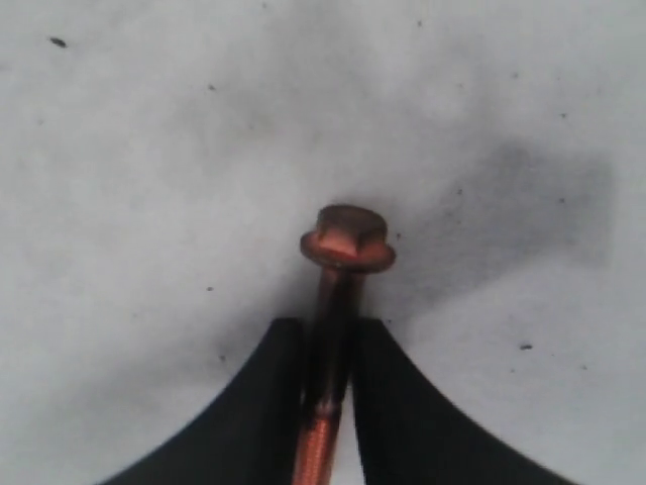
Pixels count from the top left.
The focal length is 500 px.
(1) is the camera less than 7 centimetres away from the copper flanged bolt at pixel (345,241)
(Y/N)
Solution: N
(2) Estimate depth: point (79,310).
Solution: 10.8 centimetres
(3) camera to point (27,408) distance pls
Solution: 11.2 centimetres
(4) Taking depth into account, what's the distance between the copper flanged bolt at pixel (345,241) and point (114,29)?
Solution: 5.9 centimetres
(5) Please identify which of point (615,386) and point (272,202) is nearest the camera.
Solution: point (272,202)
